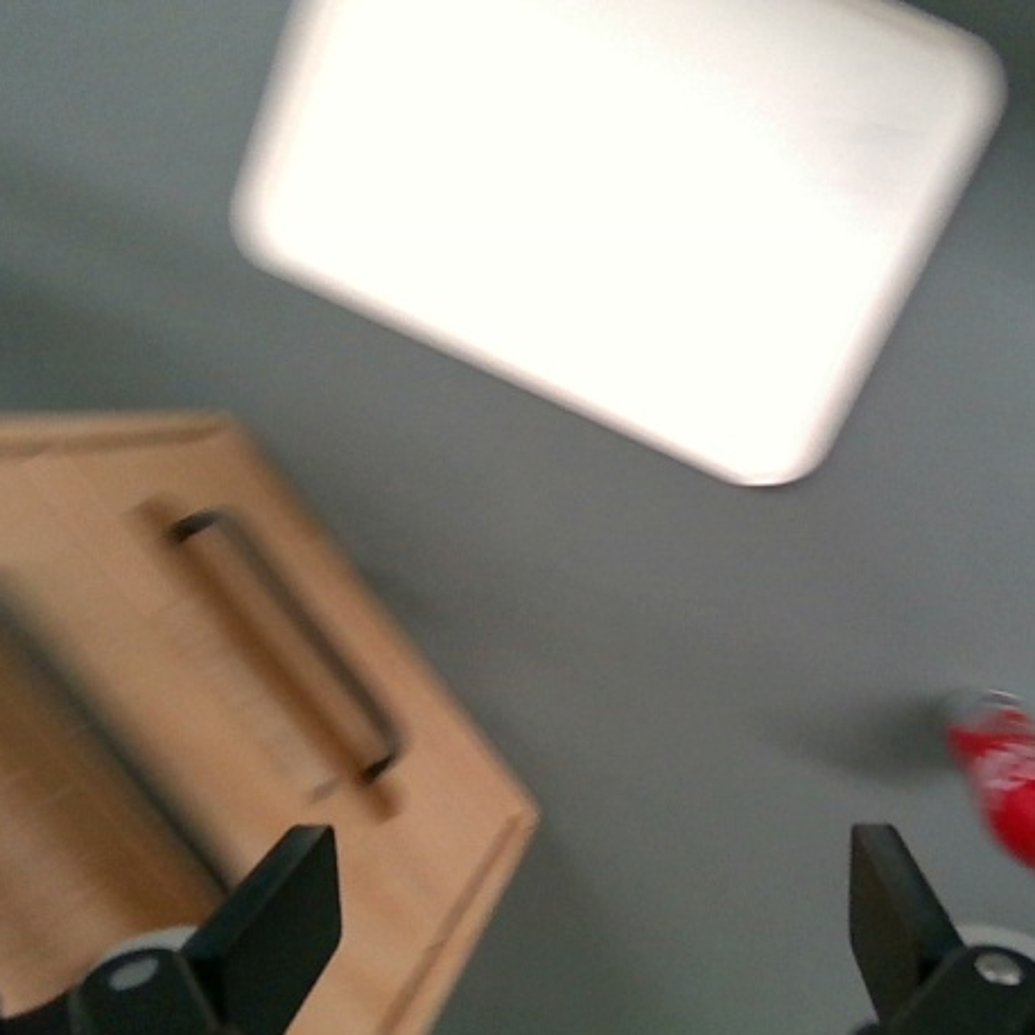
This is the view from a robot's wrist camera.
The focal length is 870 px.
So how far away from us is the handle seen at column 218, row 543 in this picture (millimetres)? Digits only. 472
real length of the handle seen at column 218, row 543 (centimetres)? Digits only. 16.9
